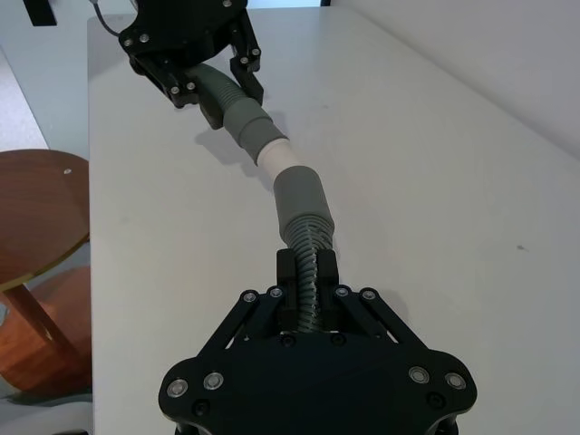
<question>For this image, is the point at (404, 32) less than 15 in away from the camera?
[A] No
[B] Yes</question>
<answer>A</answer>
<question>What's the camera depth reading for the point at (416, 408)?
[A] 7.2 in
[B] 2.0 in
[C] 13.7 in
[D] 3.8 in</question>
<answer>D</answer>
<question>What depth does the camera see the point at (191, 191) at?
[A] 12.7 in
[B] 24.1 in
[C] 86.1 in
[D] 45.5 in</question>
<answer>A</answer>
<question>Depth of the point at (263, 198) from the viewer?
[A] 23.2 in
[B] 12.4 in
[C] 43.5 in</question>
<answer>B</answer>
